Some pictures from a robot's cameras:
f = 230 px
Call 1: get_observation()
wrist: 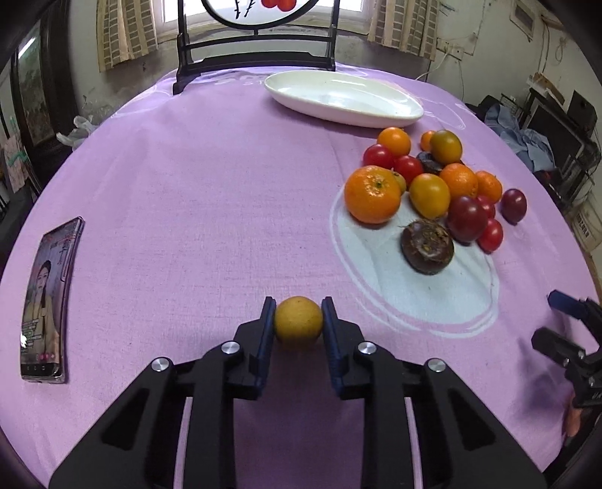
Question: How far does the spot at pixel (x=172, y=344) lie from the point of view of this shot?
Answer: approximately 0.110 m

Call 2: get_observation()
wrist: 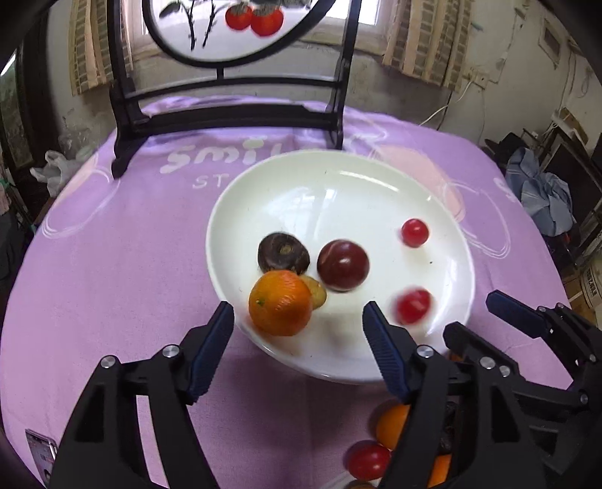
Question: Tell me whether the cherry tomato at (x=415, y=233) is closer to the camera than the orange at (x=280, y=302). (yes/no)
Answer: no

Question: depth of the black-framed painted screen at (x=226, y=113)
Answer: approximately 0.291 m

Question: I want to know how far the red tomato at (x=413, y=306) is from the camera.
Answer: approximately 0.158 m

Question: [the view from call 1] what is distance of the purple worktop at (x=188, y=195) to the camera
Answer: approximately 0.176 m

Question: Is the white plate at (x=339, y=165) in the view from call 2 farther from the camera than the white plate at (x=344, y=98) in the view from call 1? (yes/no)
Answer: no

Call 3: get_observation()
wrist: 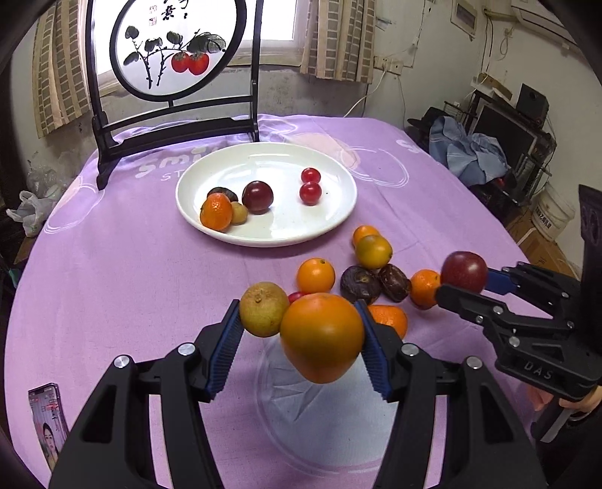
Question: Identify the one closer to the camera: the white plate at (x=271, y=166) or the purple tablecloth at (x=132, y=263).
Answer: the purple tablecloth

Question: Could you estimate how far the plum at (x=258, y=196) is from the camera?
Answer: approximately 0.278 m

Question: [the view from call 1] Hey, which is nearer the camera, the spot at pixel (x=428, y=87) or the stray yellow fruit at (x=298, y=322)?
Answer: the stray yellow fruit at (x=298, y=322)

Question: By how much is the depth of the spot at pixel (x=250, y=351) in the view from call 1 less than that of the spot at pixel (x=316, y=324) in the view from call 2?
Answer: 0.094 m

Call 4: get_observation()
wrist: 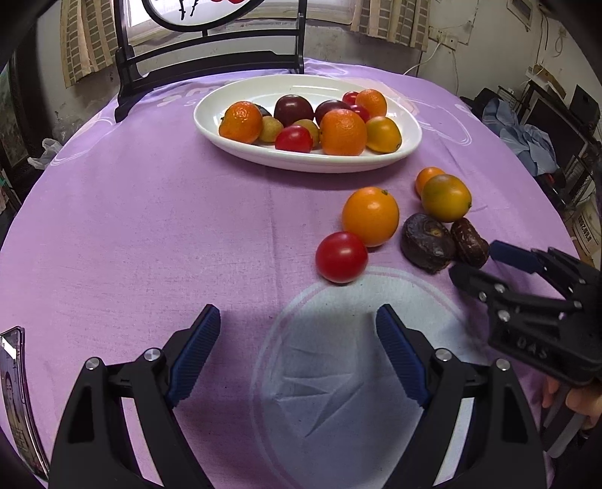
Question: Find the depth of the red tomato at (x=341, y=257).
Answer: approximately 0.122 m

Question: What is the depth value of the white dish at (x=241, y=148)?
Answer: approximately 0.156 m

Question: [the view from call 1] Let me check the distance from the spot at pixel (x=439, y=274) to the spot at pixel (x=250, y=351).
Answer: approximately 0.141 m

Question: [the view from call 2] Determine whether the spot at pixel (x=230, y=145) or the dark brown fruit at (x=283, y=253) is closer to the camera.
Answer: the dark brown fruit at (x=283, y=253)

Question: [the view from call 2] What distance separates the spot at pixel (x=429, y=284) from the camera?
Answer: approximately 0.200 m

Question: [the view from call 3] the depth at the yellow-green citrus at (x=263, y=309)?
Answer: approximately 0.101 m

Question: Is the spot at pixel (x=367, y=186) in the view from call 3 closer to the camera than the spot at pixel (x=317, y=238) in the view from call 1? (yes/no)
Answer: no

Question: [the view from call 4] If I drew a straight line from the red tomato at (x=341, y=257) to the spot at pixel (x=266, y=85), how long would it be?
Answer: approximately 0.295 m

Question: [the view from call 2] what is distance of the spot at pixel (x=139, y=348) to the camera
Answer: approximately 0.143 m

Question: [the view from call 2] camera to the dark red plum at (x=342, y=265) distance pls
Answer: approximately 0.165 m

